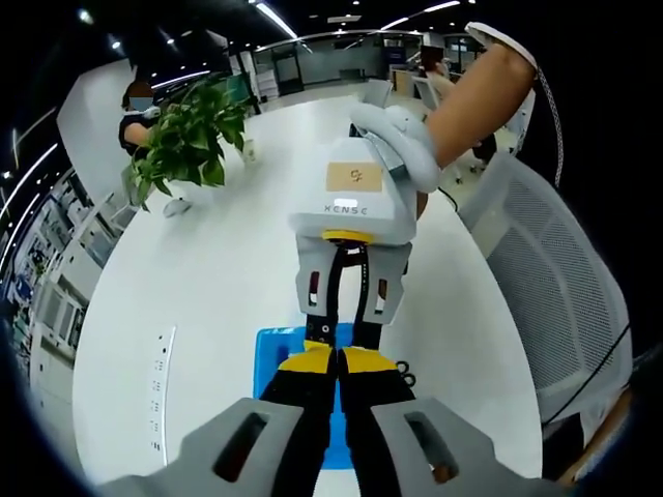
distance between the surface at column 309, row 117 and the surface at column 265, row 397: 122.3 centimeters
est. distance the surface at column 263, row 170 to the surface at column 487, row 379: 74.8 centimeters
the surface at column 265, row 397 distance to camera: 5.9 centimeters
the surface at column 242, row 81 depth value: 119.8 centimeters
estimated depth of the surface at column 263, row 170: 64.1 centimeters
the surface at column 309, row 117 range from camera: 101.1 centimeters
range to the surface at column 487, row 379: 19.4 centimeters
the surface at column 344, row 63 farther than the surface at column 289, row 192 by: 359.8 centimeters
